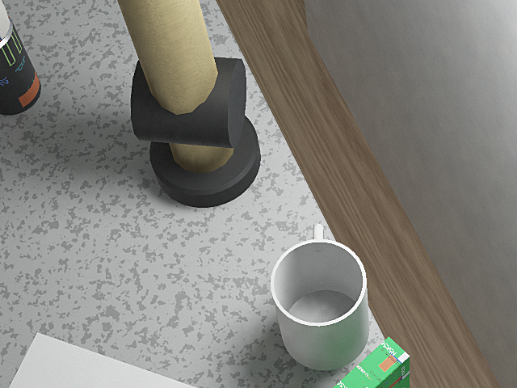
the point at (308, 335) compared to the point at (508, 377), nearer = The point at (308, 335)
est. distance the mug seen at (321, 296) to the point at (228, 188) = 0.15 m
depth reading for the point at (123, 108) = 1.31 m
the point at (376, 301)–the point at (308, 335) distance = 0.96 m
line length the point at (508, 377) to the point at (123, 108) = 0.85 m
